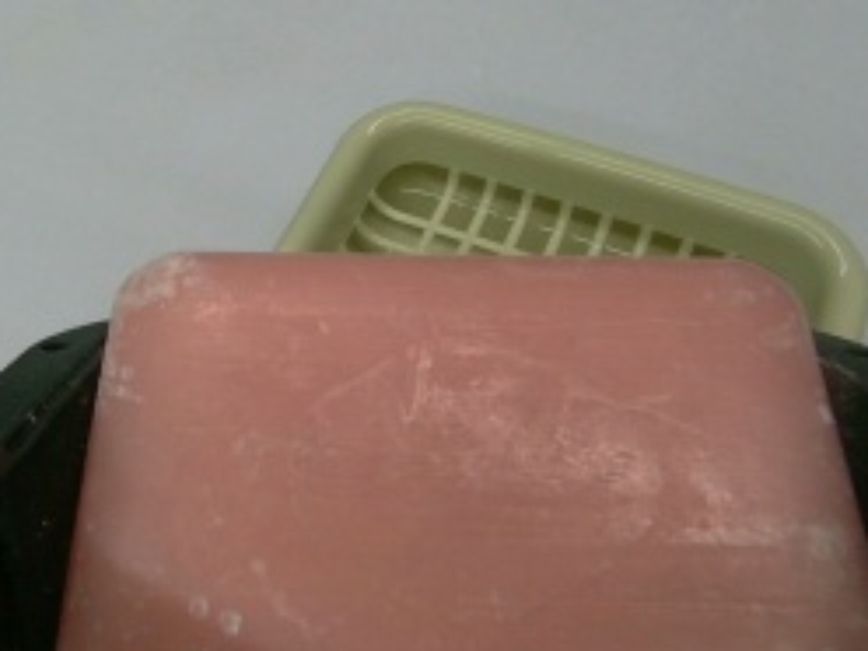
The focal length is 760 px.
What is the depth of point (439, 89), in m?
0.23
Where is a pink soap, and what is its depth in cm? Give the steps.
Position in the image: (470, 519)
Edge pixels: (82, 505), (852, 505)
Size in pixels = 852 − 82 = 770 px
Real size ≈ 7.1 cm
Distance = focal length × real size ÷ size in pixels = 760 × 7.1 ÷ 770 = 7.0 cm
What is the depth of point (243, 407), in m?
0.07
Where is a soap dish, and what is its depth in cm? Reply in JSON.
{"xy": [446, 180], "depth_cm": 19.4}
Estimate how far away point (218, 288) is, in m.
0.08
